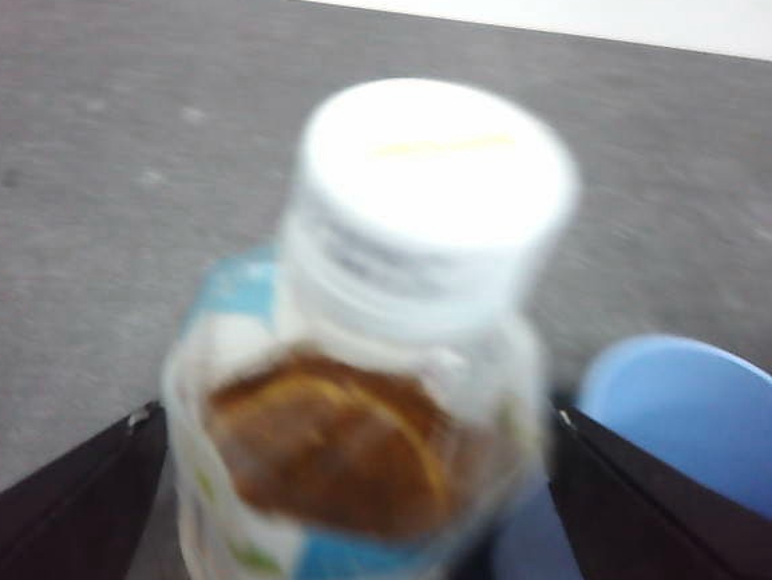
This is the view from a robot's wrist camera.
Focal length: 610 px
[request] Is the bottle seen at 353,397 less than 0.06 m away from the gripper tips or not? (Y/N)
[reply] Y.
